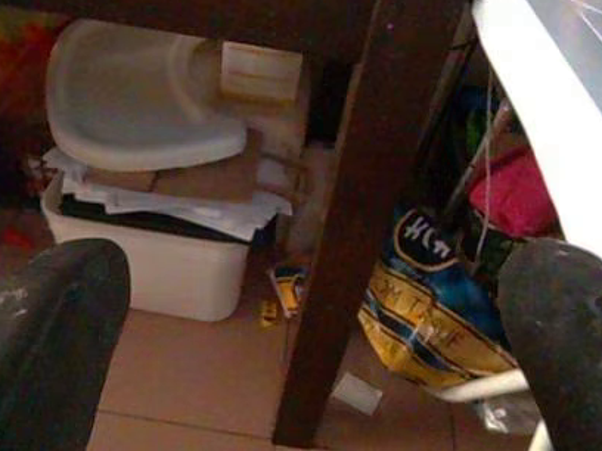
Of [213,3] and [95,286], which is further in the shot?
[213,3]

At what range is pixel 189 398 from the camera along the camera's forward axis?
35.90 inches

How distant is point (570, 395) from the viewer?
7.9cm

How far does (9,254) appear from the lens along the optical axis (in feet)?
3.488

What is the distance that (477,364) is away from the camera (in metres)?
0.797

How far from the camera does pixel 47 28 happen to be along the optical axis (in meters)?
1.002

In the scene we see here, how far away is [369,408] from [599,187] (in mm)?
786

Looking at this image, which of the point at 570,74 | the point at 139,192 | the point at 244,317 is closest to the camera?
the point at 570,74

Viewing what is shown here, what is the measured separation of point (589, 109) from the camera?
25.0 centimetres

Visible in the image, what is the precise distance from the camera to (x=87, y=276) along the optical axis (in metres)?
0.082

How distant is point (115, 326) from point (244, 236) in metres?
0.766

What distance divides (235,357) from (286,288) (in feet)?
0.465

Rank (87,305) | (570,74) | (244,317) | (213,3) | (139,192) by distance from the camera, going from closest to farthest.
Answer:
(87,305), (570,74), (213,3), (139,192), (244,317)

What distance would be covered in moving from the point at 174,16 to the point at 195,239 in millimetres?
457

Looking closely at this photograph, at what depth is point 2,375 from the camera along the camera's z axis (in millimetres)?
61

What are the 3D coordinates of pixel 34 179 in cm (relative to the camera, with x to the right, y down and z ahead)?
(-48.5, -8.4, 107.9)

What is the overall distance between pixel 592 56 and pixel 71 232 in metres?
0.766

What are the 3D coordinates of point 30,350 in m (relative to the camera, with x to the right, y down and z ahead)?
(-0.030, 0.014, 0.065)

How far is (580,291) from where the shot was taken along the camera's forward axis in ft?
0.273

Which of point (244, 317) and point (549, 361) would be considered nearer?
point (549, 361)

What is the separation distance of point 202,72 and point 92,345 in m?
0.949

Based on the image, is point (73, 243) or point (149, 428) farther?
point (149, 428)

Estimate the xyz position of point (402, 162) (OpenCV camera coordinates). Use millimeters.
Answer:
(86, -53, 517)
